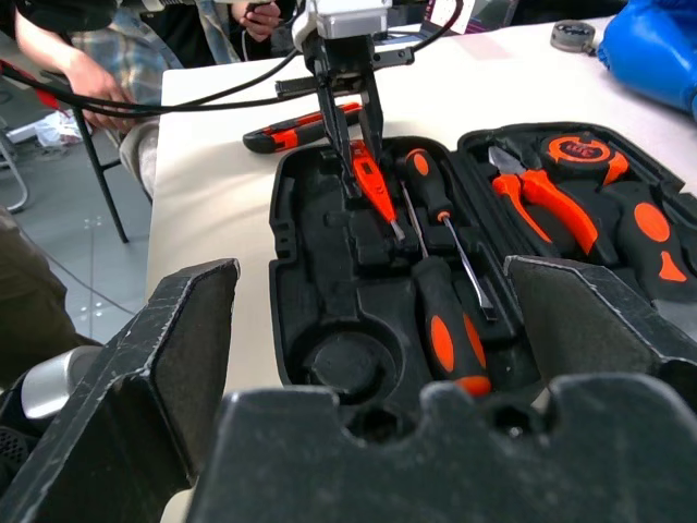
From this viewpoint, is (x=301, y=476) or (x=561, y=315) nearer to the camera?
(x=301, y=476)

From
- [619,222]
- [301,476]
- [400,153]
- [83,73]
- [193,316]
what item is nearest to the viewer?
[301,476]

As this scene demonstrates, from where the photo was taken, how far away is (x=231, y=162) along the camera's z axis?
1.313ft

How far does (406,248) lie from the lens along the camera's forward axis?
10.77 inches

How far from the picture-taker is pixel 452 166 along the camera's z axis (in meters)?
0.33

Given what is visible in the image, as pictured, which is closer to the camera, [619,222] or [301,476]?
[301,476]

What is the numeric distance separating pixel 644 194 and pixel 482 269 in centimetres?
13.8

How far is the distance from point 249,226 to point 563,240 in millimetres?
220

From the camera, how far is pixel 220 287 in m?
0.09

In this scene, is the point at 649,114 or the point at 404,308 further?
the point at 649,114

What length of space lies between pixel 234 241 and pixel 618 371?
0.923 ft

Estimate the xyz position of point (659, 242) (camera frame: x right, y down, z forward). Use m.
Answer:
(0.193, -0.010, 0.262)

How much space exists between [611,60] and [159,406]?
1.858ft

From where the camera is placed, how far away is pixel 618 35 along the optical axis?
45.7 centimetres

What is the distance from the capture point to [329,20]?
25.3 centimetres

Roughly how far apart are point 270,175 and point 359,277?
0.16 m

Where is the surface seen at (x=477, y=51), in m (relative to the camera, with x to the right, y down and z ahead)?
(0.184, -0.286, 0.592)

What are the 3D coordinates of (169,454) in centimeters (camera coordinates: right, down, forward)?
(-2.6, 2.9, 6.3)

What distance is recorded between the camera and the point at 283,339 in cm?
22.2

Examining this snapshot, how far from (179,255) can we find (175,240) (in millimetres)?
19

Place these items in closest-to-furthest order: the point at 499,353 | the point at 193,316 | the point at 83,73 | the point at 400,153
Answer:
the point at 193,316 < the point at 499,353 < the point at 400,153 < the point at 83,73

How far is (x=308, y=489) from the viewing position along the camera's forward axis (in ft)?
0.15

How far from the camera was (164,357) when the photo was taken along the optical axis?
6.1 cm
